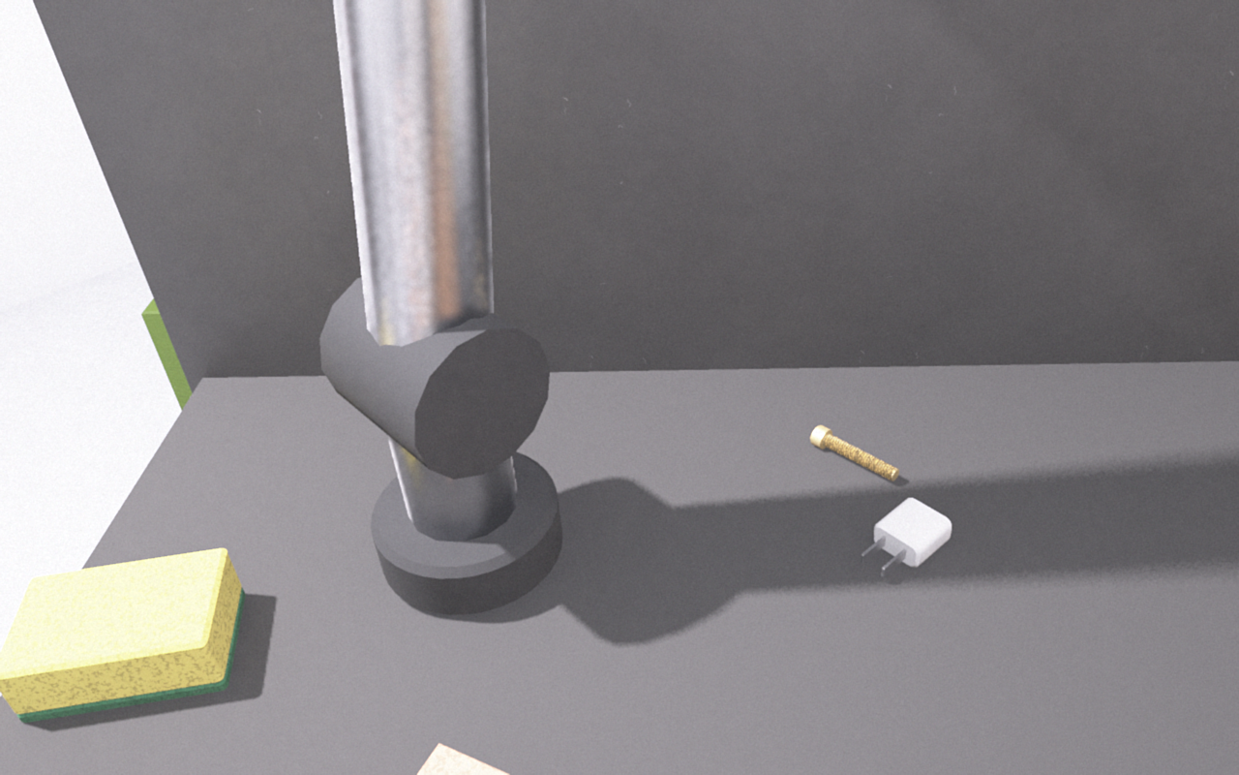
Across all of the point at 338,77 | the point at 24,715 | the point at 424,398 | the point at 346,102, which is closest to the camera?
the point at 346,102

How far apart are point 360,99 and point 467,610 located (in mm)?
253

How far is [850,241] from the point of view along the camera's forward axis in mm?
599

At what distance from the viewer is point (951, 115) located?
54.9 cm

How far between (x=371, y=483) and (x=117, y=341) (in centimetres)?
206.3

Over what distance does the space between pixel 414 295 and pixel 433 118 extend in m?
0.08

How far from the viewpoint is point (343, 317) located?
463 millimetres

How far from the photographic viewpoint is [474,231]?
0.42m

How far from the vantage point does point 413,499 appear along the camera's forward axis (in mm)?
496

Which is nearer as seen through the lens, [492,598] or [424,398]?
[424,398]

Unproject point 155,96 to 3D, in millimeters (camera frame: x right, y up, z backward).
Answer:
(-261, 164, -568)

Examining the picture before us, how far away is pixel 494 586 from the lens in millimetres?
500

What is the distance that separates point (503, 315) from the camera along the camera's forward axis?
2.119 ft

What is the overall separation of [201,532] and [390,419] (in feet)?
0.66

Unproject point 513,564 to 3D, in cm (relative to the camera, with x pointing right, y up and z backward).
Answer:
(-5.2, -8.7, -49.8)

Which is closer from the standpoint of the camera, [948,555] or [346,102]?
[346,102]

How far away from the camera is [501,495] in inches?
19.79
